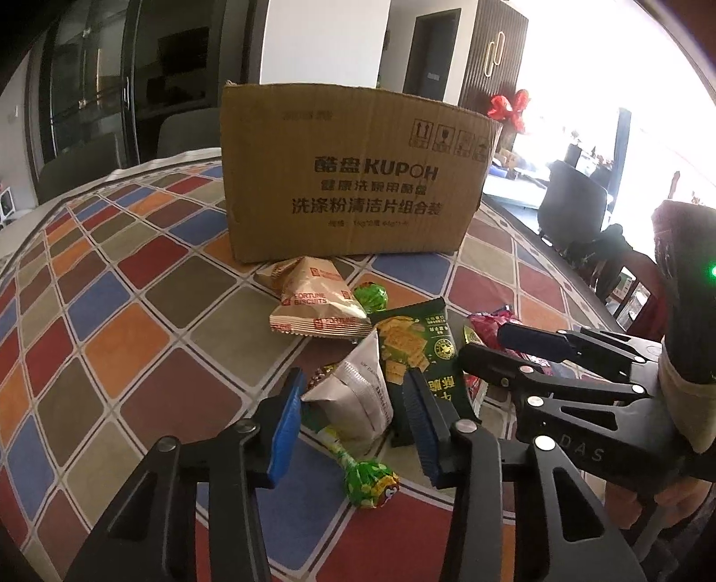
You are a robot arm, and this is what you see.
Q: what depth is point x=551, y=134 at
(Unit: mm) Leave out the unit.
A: 2162
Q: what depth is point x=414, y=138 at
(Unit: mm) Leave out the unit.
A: 175
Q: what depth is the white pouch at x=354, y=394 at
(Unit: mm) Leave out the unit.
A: 116
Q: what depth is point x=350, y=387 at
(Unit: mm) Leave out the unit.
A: 116
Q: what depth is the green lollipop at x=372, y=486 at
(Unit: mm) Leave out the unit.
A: 102
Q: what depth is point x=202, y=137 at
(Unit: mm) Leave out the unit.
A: 525
